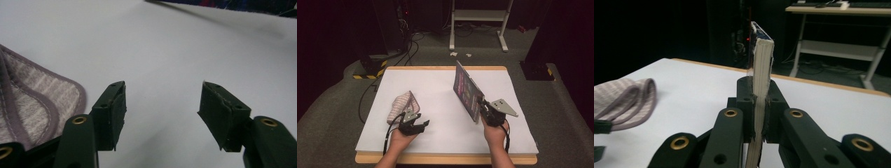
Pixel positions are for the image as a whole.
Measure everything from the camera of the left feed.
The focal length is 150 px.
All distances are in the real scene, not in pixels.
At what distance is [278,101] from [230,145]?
0.14 m

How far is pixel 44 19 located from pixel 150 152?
0.26 metres

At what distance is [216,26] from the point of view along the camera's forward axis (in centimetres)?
25.0

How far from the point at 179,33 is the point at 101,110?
20.5cm

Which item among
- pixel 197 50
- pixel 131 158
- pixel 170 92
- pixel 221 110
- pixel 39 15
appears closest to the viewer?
pixel 221 110

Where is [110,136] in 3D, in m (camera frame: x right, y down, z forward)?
(-0.016, 0.022, 0.064)

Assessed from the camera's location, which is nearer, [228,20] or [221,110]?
[221,110]

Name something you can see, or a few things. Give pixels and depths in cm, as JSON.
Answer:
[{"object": "cloth", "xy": [31, 101], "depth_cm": 13.8}]

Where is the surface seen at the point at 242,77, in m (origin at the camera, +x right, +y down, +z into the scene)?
(0.114, -0.008, 0.183)

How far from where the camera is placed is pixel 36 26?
230 mm

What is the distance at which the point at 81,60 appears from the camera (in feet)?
0.62

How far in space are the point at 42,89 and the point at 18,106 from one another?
0.081ft

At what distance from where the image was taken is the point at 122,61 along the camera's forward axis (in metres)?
0.19

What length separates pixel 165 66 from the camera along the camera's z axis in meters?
0.19

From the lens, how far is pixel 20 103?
0.14 meters

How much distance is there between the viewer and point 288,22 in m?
0.27

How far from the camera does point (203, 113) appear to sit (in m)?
0.09

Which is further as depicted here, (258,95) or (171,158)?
(258,95)
